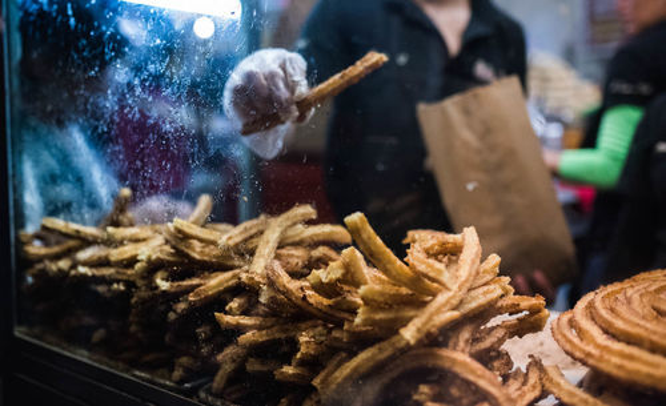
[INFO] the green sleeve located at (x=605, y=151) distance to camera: 152.1 cm.
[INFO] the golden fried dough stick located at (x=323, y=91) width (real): 1.9 cm.
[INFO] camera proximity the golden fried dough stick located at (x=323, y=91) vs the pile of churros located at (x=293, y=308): The pile of churros.
